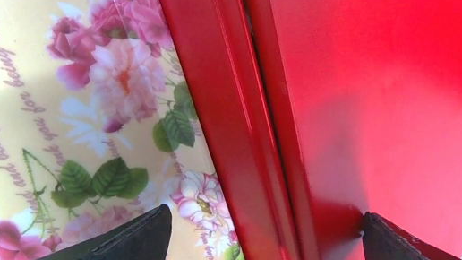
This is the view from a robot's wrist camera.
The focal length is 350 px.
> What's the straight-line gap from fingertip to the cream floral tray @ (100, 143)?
2.9 inches
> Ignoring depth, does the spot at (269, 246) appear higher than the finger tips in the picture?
no
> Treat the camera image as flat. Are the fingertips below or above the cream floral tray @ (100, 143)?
below
